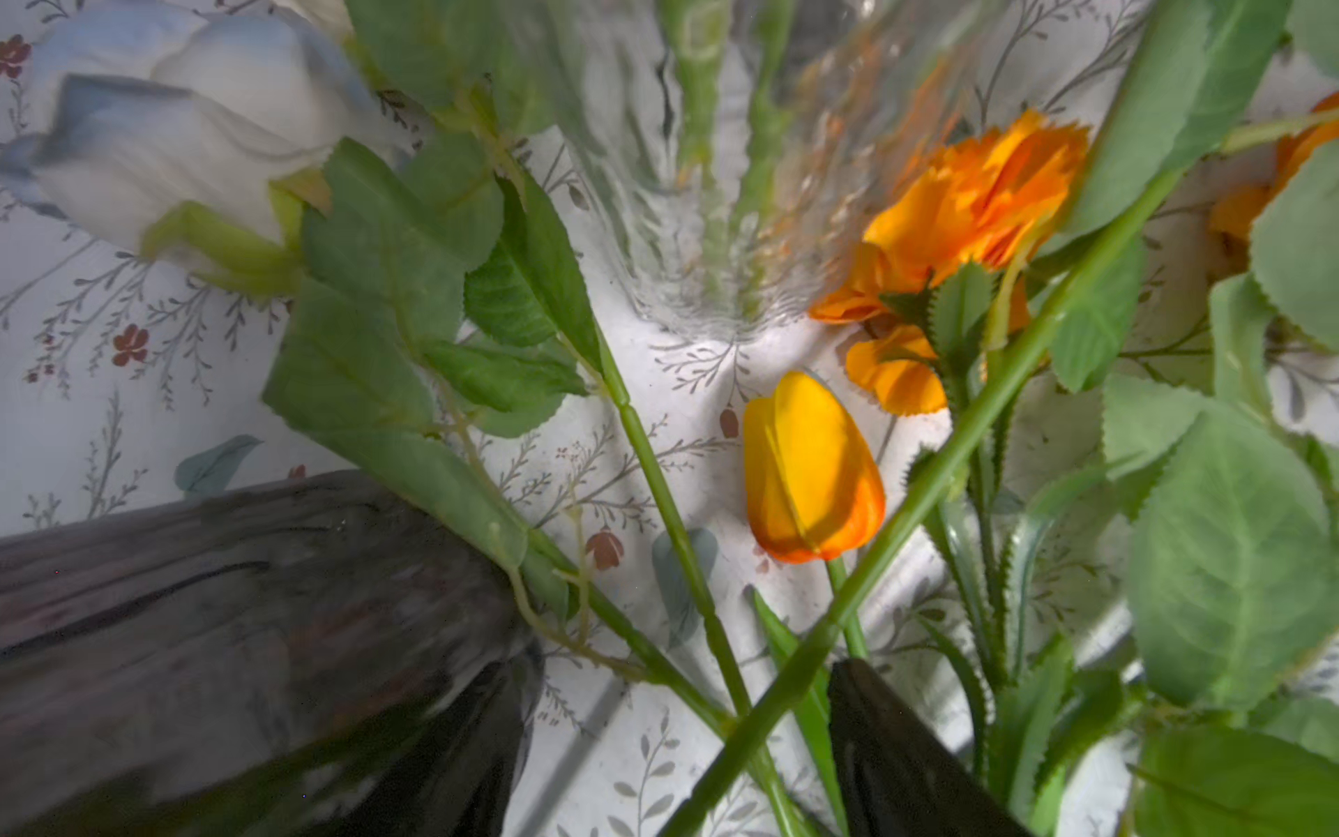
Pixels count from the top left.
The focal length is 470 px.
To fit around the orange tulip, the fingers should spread 3cm.
